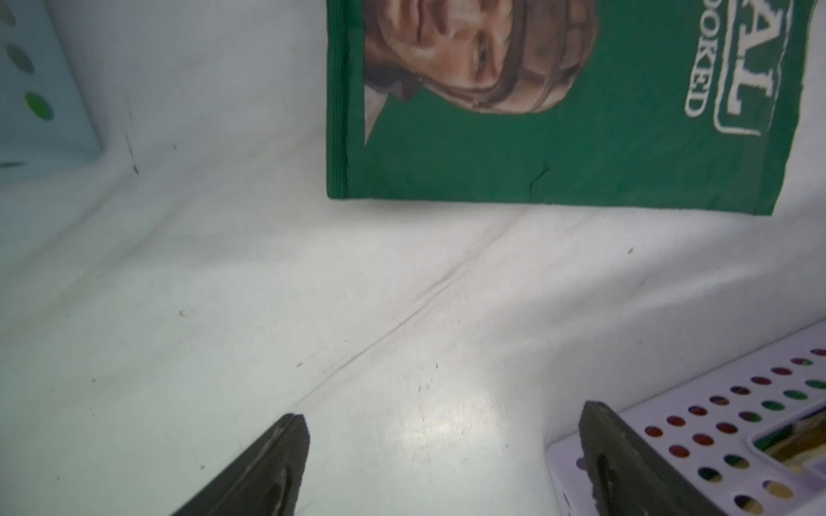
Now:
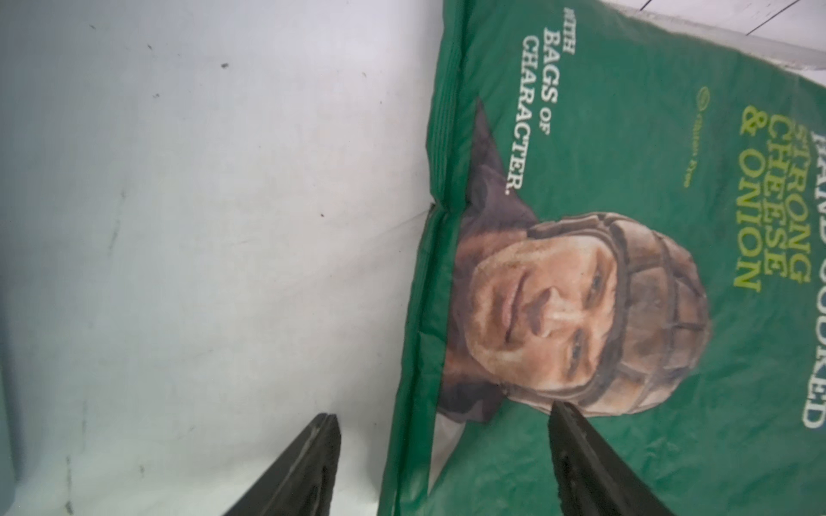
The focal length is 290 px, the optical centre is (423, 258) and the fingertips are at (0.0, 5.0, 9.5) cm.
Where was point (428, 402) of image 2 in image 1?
[357, 76]
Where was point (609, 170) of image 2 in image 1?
out of view
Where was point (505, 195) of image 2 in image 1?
out of view
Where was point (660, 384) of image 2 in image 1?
[557, 83]
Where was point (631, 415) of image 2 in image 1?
[533, 114]
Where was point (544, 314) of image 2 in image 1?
[448, 13]
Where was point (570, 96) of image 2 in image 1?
out of view
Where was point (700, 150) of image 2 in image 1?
out of view
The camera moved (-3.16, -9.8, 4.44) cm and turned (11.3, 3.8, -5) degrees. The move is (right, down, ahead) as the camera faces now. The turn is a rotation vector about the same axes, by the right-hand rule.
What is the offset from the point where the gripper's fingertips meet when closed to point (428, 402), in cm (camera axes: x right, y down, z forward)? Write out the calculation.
Match in image 1: (357, 76)
Lens distortion: small
With the camera's turn undone = (357, 76) rotated by (-11.3, -3.8, 5) degrees = (356, 141)
Parallax in y = 141 - 402 = -261 px
Pixels from centre = 141 - 258 = -117 px
Depth = (focal length × move down - pixels from centre × move ahead) / parallax = (290 × (-9.8) - (-117) × 4.44) / (-261) = (-2842 - (-519.48)) / (-261) = -2322.52 / (-261) = 8.9 cm
Right of the camera ≈ 0.2 cm
Down from the camera ≈ 4.2 cm
Offset = (right, down, depth) - fingertips = (0.2, 4.2, 8.9) - (0.0, 5.0, 9.5) = (0.2, -0.8, -0.6) cm
If I closed now, would that point be between the fingertips? maybe
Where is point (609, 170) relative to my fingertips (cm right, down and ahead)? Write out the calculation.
Match in image 1: out of view, so can't triangulate
Depth by eye ≈ 10.7 cm
Right of the camera ≈ 6.9 cm
Down from the camera ≈ -3.1 cm
Offset = (right, down, depth) - fingertips = (6.9, -3.1, 10.7) - (0.0, 5.0, 9.5) = (6.9, -8.1, 1.2) cm
If I closed now, would that point be between the fingertips? no
